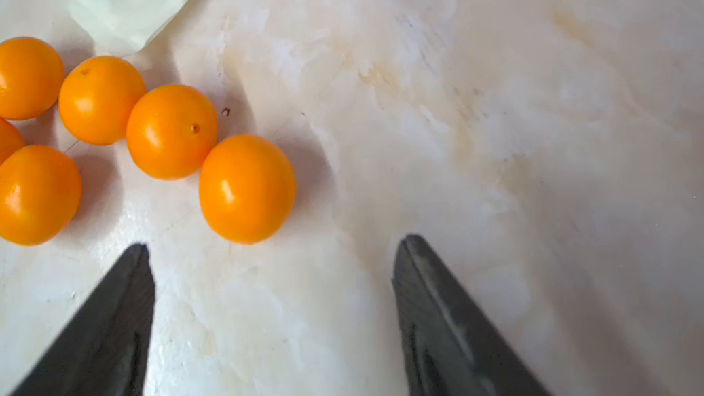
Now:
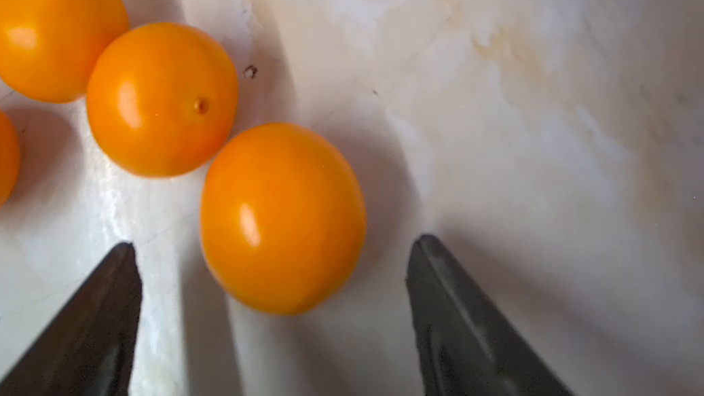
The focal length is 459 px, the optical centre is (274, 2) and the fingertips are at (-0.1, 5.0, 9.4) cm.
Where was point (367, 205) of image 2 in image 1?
[296, 175]
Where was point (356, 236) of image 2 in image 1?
[288, 191]
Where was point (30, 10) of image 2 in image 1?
[88, 87]
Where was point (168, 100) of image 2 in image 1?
[175, 127]
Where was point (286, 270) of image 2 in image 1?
[250, 215]
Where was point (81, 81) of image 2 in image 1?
[121, 128]
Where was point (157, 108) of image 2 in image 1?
[169, 132]
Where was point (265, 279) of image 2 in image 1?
[238, 222]
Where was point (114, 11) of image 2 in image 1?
[137, 83]
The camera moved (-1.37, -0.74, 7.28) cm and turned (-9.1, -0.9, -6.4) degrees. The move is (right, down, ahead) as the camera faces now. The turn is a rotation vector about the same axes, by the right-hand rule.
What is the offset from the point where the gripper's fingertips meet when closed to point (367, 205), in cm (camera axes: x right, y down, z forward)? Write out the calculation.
Same point in image 1: (296, 175)
Lens distortion: small
Without the rotation = (296, 175) rotated by (9.1, 0.9, 6.4) degrees = (287, 98)
Shift in y = 98 − 205 = -107 px
Pixels from centre = 98 − 2 = 96 px
Depth = (focal length × move down − pixels from centre × move ahead) / shift = (459 × (-0.74) − 96 × 7.28) / (-107) = (-339.66 − 698.88) / (-107) = -1038.54 / (-107) = 9.7 cm
Right of the camera ≈ 2.0 cm
Down from the camera ≈ 4.0 cm
Offset = (right, down, depth) − fingertips = (2.0, 4.0, 9.7) − (-0.1, 5.0, 9.4) = (2.1, -1.0, 0.3) cm
Between the fingers? maybe
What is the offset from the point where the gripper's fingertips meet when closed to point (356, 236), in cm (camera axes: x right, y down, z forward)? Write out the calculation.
Same point in image 1: (288, 191)
Lens distortion: small
Without the rotation = (288, 191) rotated by (9.1, 0.9, 6.4) degrees = (278, 111)
Shift in y = 111 − 236 = -125 px
Pixels from centre = 111 − 2 = 109 px
Depth = (focal length × move down − pixels from centre × move ahead) / shift = (459 × (-0.74) − 109 × 7.28) / (-125) = (-339.66 − 793.52) / (-125) = -1133.18 / (-125) = 9.1 cm
Right of the camera ≈ 1.6 cm
Down from the camera ≈ 4.3 cm
Offset = (right, down, depth) − fingertips = (1.6, 4.3, 9.1) − (-0.1, 5.0, 9.4) = (1.7, -0.7, -0.3) cm
Between the fingers? yes
